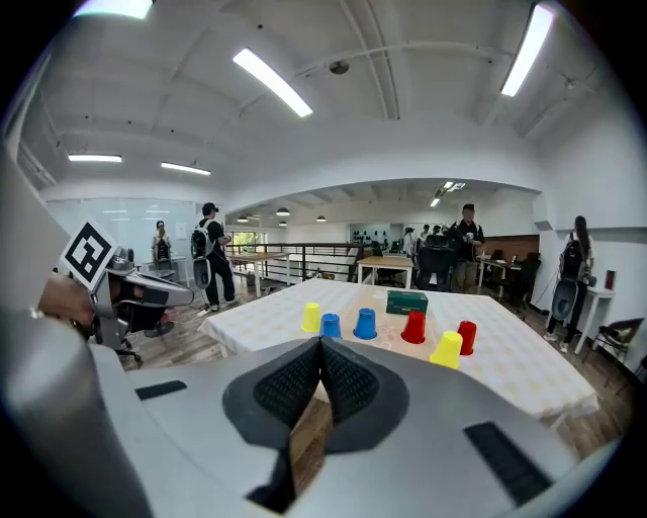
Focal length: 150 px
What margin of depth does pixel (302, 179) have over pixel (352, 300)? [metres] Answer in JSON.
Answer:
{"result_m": 2.17}
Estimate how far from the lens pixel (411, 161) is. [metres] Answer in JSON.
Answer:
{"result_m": 1.92}
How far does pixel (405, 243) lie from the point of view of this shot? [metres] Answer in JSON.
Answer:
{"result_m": 3.60}
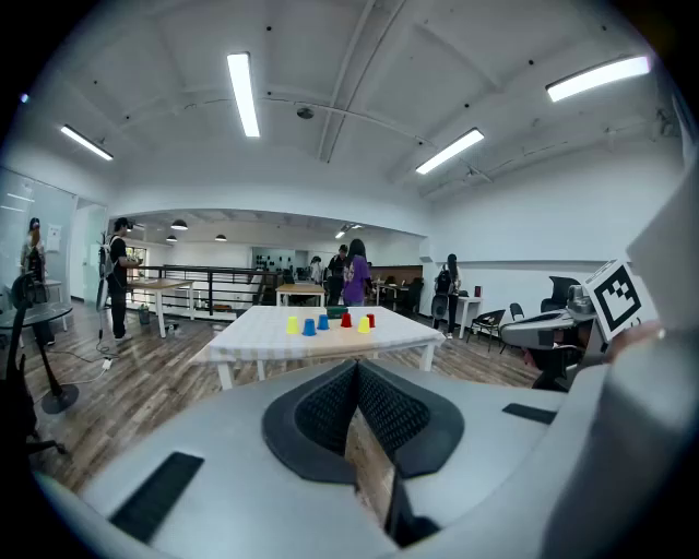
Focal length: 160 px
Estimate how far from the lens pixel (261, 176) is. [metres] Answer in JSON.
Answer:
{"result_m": 2.47}
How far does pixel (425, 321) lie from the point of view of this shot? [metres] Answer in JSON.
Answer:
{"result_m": 3.49}
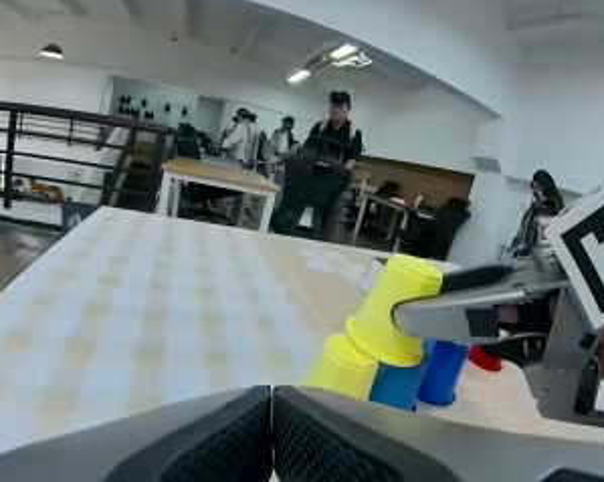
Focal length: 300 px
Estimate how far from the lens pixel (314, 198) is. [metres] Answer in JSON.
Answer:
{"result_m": 2.25}
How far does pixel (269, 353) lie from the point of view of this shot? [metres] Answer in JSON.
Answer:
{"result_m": 0.33}
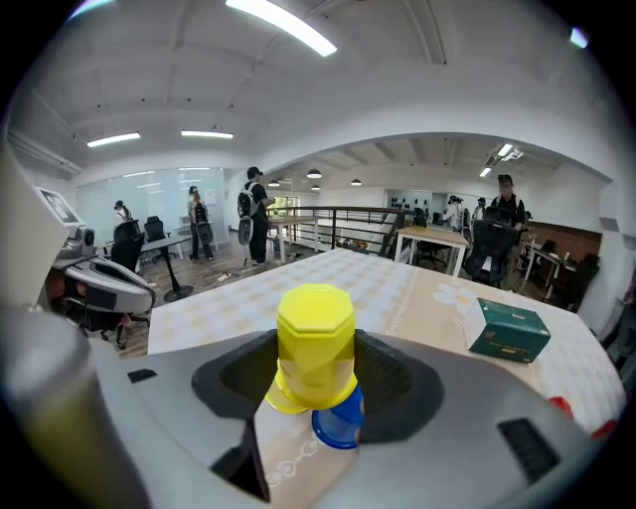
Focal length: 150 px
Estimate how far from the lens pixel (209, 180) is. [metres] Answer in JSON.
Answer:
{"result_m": 3.30}
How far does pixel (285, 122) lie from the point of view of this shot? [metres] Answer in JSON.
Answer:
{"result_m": 2.73}
